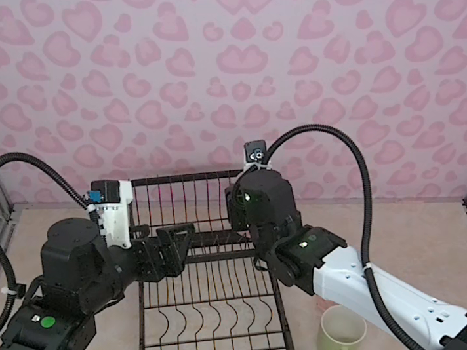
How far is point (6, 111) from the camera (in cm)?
105.8
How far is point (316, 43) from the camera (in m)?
0.955
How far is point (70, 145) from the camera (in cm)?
113.2
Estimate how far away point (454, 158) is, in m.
1.174
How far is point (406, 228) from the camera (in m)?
1.193
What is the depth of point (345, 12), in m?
0.913
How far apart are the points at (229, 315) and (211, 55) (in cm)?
52.4
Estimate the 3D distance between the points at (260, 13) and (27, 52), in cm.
45.8
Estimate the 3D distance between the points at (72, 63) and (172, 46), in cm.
20.4
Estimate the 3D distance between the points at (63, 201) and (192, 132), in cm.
39.5
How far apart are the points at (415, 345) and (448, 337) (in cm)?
5.4
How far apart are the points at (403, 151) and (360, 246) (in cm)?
64.4
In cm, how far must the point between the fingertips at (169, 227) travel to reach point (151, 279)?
11.1
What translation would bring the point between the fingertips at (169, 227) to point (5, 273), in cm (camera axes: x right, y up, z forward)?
-18.1, -6.0, -15.5
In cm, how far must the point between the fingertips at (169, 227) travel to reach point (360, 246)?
28.0
